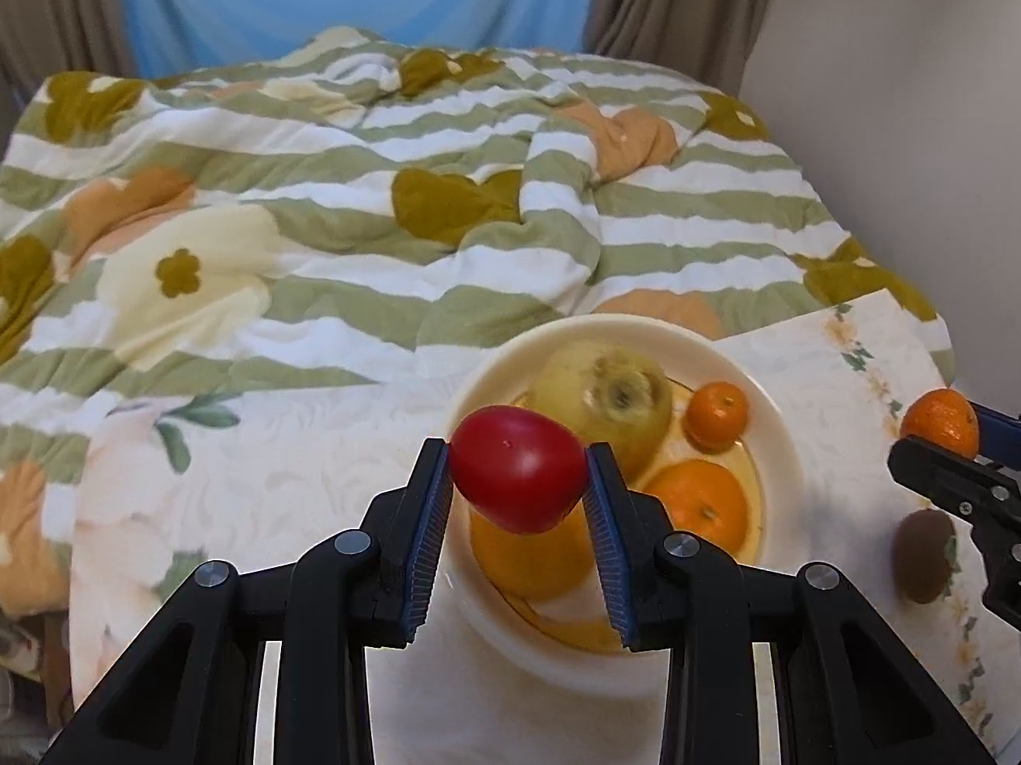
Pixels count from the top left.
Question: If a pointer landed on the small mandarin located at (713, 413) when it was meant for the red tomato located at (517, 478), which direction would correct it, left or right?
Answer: Left

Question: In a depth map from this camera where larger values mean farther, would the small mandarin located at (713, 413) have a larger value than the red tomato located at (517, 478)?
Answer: Yes

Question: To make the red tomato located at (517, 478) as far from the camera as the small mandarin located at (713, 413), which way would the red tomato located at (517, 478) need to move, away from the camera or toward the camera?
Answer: Away from the camera

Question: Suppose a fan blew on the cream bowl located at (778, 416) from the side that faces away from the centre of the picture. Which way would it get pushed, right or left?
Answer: Left

